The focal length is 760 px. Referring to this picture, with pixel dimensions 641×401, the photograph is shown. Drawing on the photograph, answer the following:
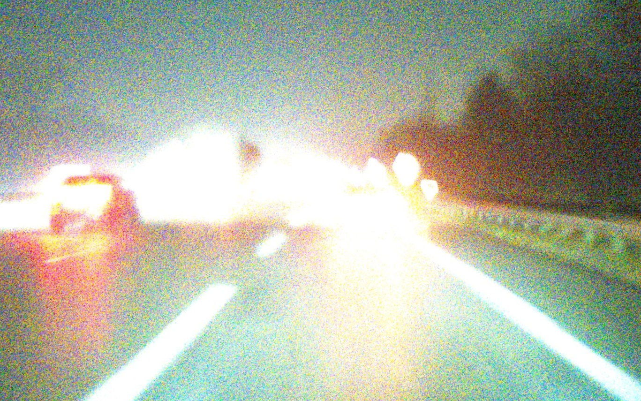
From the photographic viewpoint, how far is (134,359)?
672 centimetres

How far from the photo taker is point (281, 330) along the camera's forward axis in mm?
7899

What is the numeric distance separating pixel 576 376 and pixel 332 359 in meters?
2.06

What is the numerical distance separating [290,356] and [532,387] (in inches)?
84.5

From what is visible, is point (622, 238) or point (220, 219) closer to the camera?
point (622, 238)

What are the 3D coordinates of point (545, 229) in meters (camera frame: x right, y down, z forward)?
(6.61, 0.82, 21.99)

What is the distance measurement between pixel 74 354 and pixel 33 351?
42 centimetres

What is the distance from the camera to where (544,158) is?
3053 cm

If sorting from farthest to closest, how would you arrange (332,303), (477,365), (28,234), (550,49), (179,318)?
(550,49), (28,234), (332,303), (179,318), (477,365)

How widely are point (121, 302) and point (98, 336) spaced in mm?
1971

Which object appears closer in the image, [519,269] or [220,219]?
[519,269]

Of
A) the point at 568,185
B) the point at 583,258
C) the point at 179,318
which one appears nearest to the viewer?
the point at 179,318

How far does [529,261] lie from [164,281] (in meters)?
7.35

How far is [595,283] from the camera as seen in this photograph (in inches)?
456

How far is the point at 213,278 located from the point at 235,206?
31.0 m

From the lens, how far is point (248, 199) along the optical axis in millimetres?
51993

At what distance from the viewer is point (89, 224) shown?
20327 millimetres

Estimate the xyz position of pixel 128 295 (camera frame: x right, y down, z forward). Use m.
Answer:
(-2.53, 1.19, 10.17)

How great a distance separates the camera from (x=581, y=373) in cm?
630

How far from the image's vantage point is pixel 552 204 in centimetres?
3147

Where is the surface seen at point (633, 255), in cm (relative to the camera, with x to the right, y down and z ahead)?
(635, 107, 1508)

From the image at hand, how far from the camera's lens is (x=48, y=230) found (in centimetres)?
2038

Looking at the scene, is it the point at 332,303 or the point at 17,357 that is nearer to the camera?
the point at 17,357
